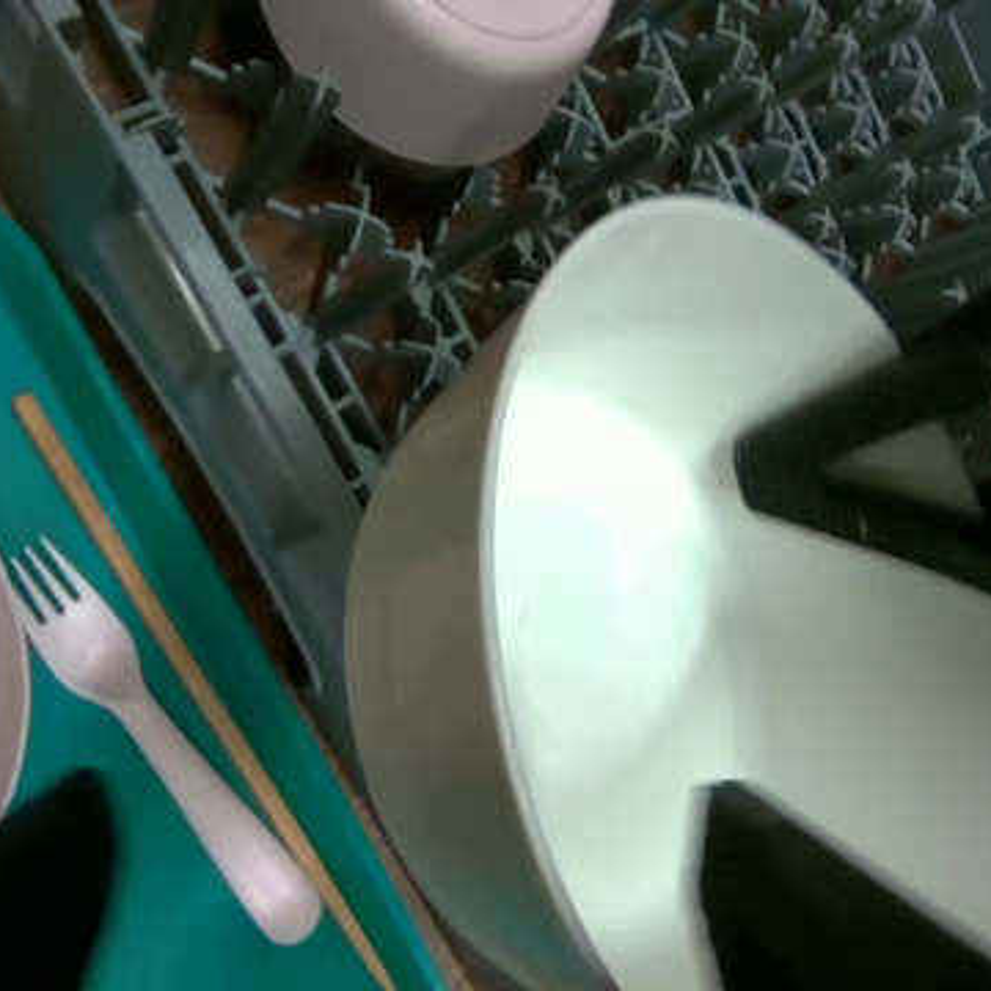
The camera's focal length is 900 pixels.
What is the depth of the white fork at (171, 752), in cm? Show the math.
Actual size ≈ 15.7 cm
Edge pixels: (13, 556), (312, 926)
Apparent size = √((312 - 13)² + (926 - 556)²) = 476 px
Depth = focal length × actual size / apparent size = 900 × 15.7 / 476 = 29.7 cm
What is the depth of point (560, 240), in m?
0.355
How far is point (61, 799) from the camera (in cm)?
8.3
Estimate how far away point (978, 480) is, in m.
0.153
